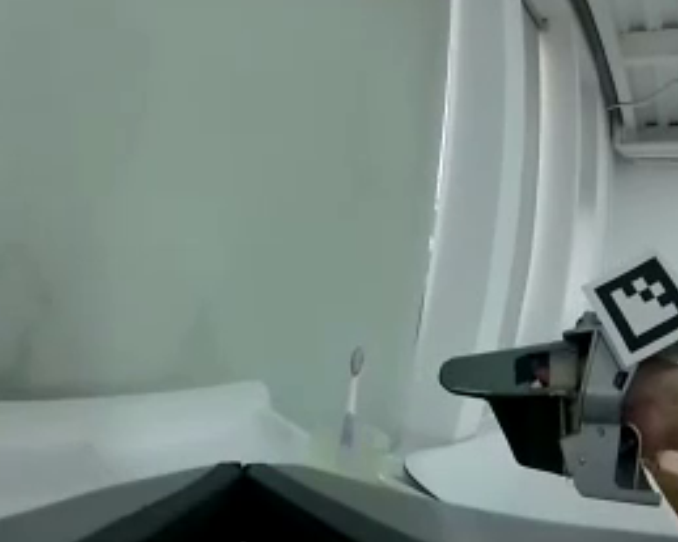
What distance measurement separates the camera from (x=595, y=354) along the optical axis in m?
0.255

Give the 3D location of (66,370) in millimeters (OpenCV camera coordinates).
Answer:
(-382, 146, 466)

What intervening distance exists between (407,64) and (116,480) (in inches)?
46.19

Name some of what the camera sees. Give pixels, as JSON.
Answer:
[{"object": "toothbrush", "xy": [354, 373]}]

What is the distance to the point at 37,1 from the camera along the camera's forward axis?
14.66 inches

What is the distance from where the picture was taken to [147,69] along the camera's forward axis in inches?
20.32

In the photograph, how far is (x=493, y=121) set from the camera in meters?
1.234

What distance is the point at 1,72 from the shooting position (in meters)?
0.354

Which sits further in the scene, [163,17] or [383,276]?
[383,276]

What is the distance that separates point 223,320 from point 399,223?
601 mm

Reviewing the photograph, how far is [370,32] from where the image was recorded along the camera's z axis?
3.066 feet

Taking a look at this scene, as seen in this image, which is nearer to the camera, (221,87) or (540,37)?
(221,87)

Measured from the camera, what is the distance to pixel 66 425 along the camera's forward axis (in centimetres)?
35.0

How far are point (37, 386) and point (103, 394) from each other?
0.103 metres

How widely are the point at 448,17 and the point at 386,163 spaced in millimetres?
712

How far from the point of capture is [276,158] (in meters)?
0.737

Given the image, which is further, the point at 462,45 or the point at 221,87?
the point at 462,45

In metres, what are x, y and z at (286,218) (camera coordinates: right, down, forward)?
(-0.101, -0.104, 0.774)
